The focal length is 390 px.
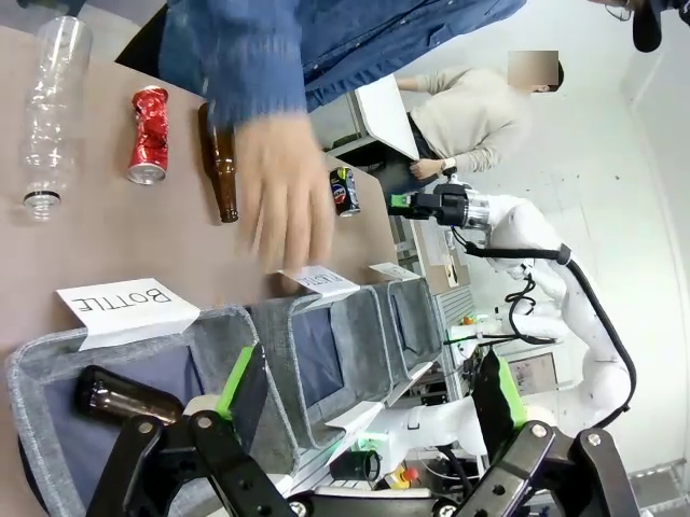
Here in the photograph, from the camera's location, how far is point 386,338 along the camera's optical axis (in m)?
0.80

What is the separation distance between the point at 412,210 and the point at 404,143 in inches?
37.59

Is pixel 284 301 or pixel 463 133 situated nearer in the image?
pixel 284 301

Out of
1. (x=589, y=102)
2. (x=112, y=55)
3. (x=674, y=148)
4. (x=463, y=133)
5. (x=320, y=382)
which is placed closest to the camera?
(x=320, y=382)

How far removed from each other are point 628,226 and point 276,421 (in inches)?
130.85

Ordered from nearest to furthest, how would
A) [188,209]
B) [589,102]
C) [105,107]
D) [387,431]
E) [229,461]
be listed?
[229,461] < [105,107] < [188,209] < [387,431] < [589,102]

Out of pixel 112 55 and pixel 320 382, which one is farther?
pixel 112 55

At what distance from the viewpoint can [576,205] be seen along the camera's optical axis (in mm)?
2874

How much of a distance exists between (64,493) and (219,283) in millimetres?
360

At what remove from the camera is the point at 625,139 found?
265.1 cm

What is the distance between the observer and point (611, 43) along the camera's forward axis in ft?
6.85

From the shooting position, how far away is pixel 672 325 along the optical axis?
2387 mm

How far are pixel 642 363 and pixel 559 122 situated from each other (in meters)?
2.20

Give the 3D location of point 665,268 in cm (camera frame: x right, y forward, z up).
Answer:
(265.1, 245.5, -3.8)

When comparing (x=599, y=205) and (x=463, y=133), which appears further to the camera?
(x=599, y=205)

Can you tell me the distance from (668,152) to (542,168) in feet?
3.86

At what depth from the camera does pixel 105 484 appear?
72mm

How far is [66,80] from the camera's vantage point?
14.45 inches

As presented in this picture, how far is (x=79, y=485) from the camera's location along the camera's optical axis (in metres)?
0.29

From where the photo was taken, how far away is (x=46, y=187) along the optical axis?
13.30 inches

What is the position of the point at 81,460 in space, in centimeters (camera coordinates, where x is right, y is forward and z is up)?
(-26.9, 29.8, -20.1)

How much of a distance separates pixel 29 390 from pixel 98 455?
110 millimetres

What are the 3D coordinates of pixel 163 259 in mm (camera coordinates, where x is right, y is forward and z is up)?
(-235, 469, 7)
